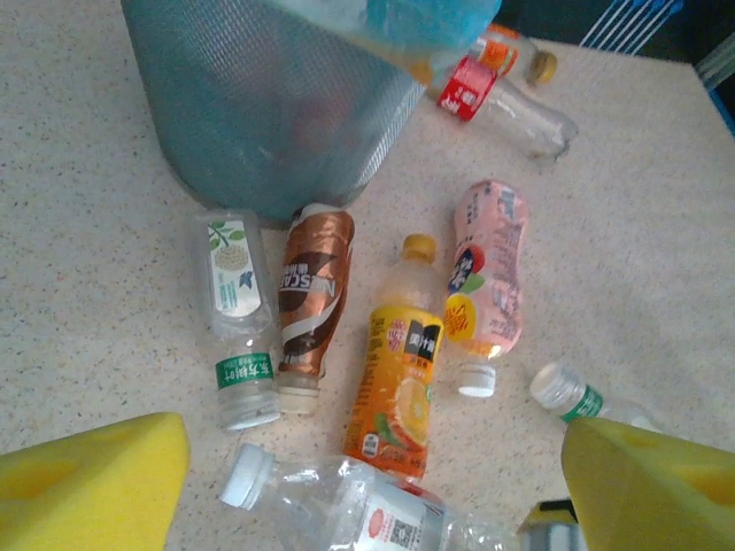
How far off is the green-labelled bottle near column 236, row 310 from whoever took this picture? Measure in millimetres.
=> 315 mm
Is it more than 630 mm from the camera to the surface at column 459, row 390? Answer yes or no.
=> no
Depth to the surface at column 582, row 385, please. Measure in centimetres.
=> 39 cm
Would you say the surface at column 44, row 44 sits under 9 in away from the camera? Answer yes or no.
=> no
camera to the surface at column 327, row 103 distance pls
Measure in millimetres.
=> 268 mm
